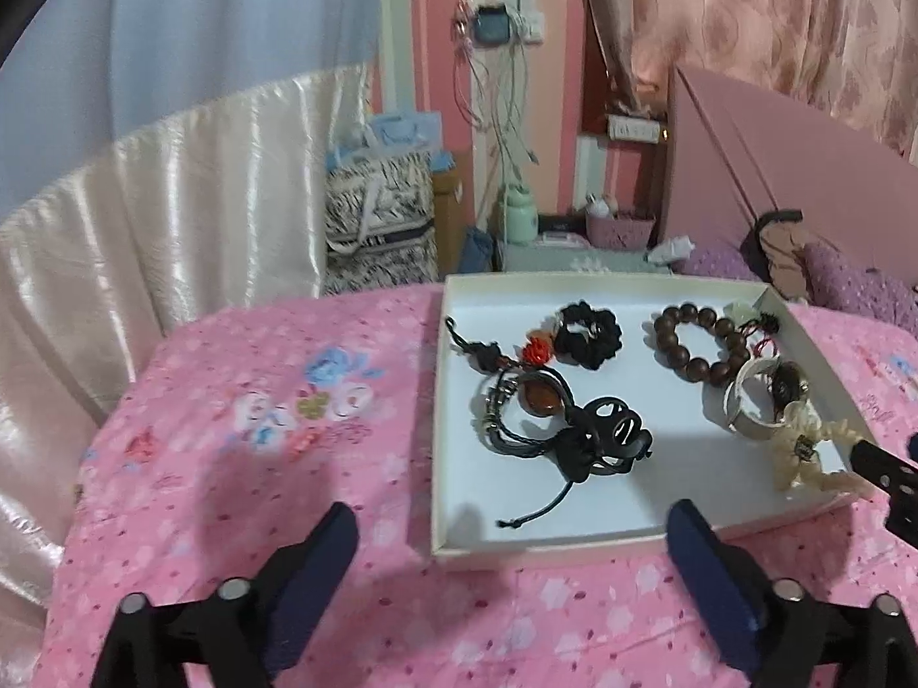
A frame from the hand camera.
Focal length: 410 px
The true width of the black scrunchie at <586, 336> is 0.054 m.
A string stretched from the cream scrunchie at <807, 451> to the pink flowered bedspread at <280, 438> would measure 0.364 m.
The camera sees the cream scrunchie at <807, 451> at a depth of 0.225 m.
